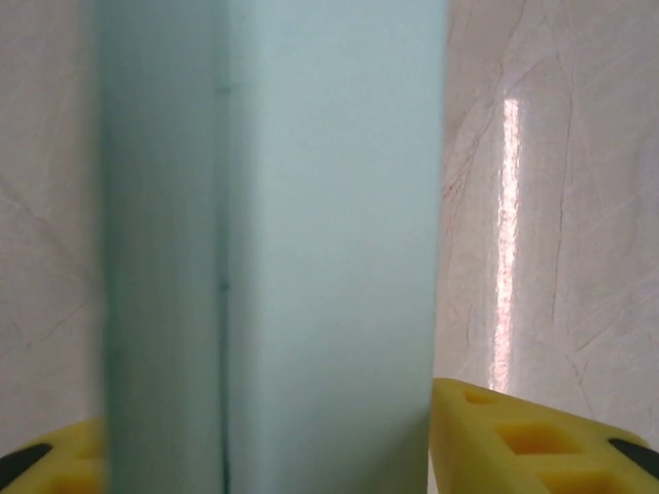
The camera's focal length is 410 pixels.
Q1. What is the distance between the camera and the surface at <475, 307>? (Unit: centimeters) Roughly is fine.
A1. 18 centimeters

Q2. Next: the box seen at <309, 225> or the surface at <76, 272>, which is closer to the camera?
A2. the box seen at <309, 225>

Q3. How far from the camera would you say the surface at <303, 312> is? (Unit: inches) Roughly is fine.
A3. 3 inches

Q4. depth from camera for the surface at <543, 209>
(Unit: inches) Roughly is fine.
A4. 7 inches

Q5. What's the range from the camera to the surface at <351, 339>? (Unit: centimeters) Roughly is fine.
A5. 7 centimeters

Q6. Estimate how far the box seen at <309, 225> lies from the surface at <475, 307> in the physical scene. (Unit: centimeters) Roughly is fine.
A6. 13 centimeters

